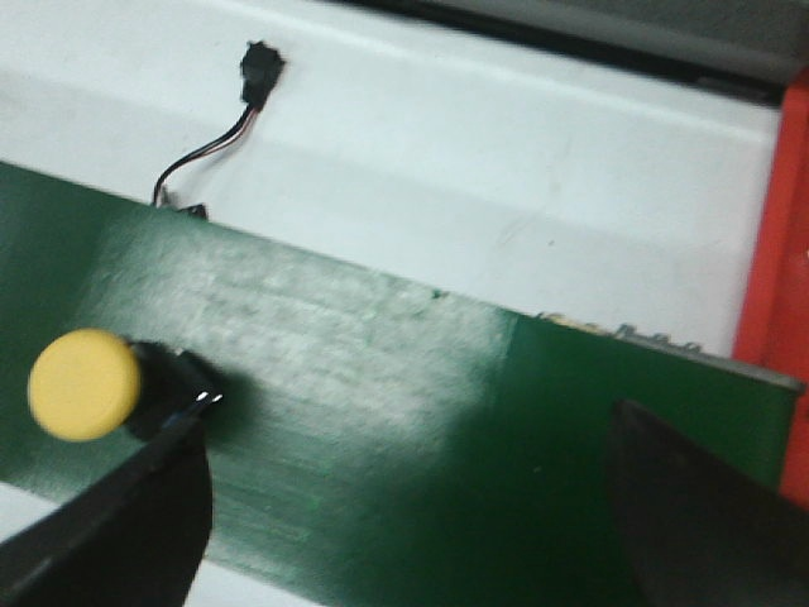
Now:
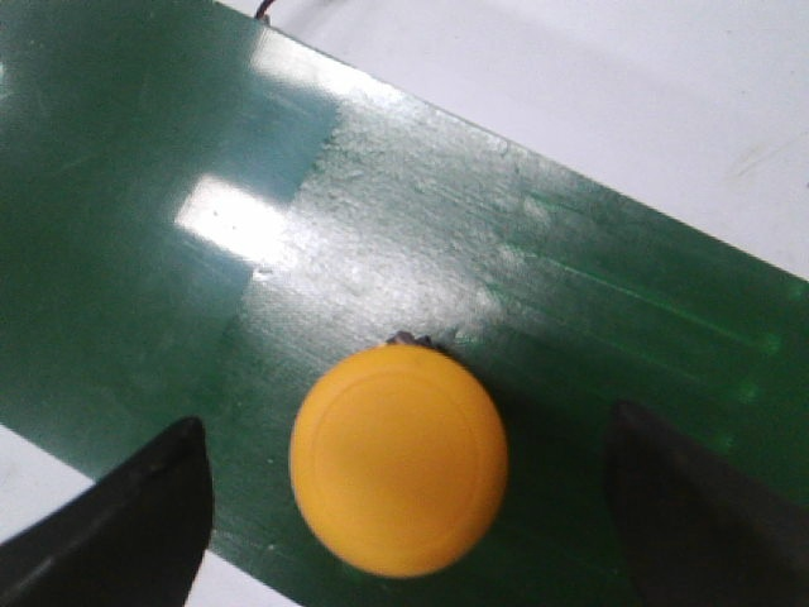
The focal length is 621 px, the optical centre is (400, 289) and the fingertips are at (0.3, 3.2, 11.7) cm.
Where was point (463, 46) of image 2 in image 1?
[306, 185]
